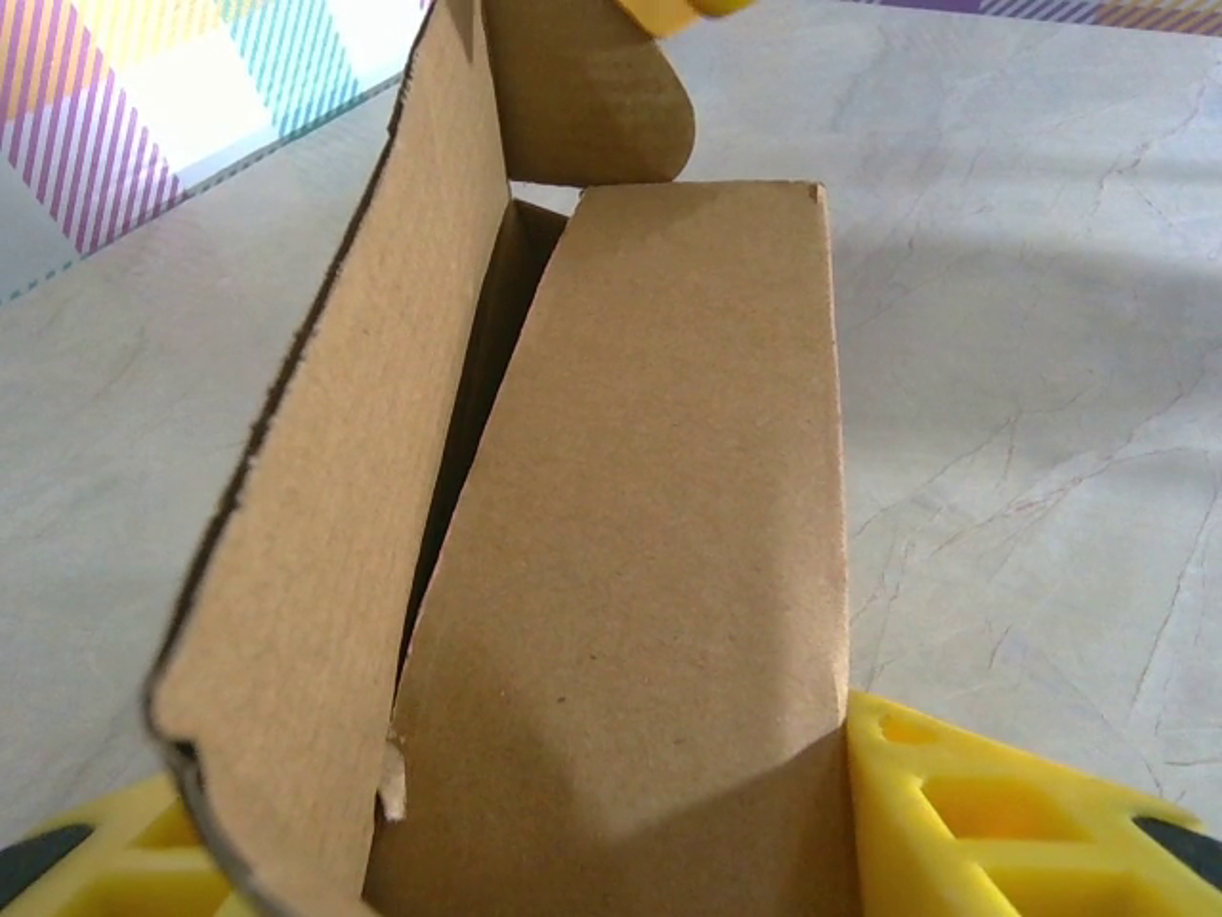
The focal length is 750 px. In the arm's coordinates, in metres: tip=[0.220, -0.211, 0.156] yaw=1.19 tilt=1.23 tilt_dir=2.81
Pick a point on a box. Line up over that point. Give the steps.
Box: at (631, 574)
Going straight down, the gripper lands at: (606, 744)
Gap right in the image ≈ 0.006 m
Gap up in the image ≈ 0.011 m
Image right, in the arm's axes = (cos(yaw), sin(yaw)) = (cos(1.19), sin(1.19)) = (0.372, 0.928)
Image up, in the arm's axes = (-sin(yaw), cos(yaw)) = (-0.928, 0.372)
Move = gap right × image right + gap up × image up = 0.006 × (0.372, 0.928) + 0.011 × (-0.928, 0.372) = (-0.008, 0.010) m
Goal = tip + move = (0.220, -0.211) + (-0.008, 0.010) = (0.212, -0.201) m
Distance to move = √((-0.008)² + 0.010²) = 0.013 m
Already lined up (within 0.02 m)? 0.013 < 0.02, so yes
